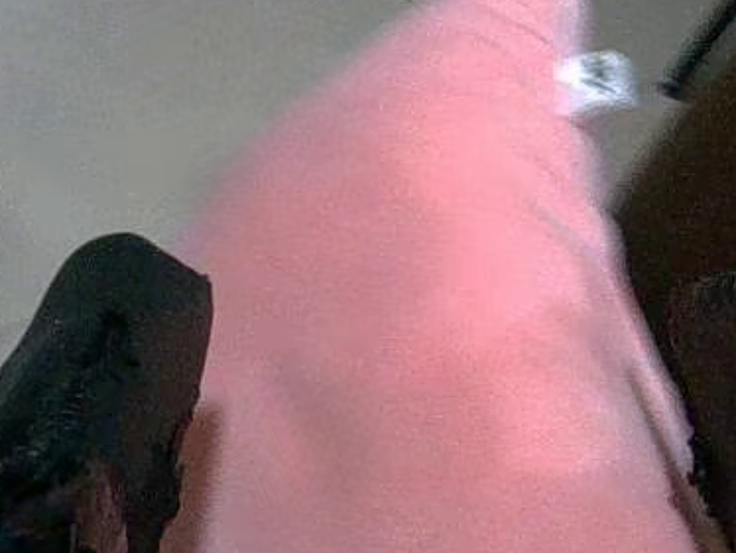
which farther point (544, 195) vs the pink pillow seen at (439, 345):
Point (544, 195)
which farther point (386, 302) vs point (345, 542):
Point (386, 302)
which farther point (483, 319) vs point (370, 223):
Point (370, 223)
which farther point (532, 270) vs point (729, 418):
Point (532, 270)
